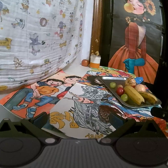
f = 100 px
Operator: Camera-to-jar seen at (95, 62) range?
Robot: 72.5 cm.
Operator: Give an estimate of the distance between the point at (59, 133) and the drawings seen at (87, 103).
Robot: 12.5 cm.
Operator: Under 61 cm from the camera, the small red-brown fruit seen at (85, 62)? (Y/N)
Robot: N.
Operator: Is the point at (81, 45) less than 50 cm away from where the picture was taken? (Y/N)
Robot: N.
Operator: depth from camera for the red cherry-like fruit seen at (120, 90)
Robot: 32.7 cm.
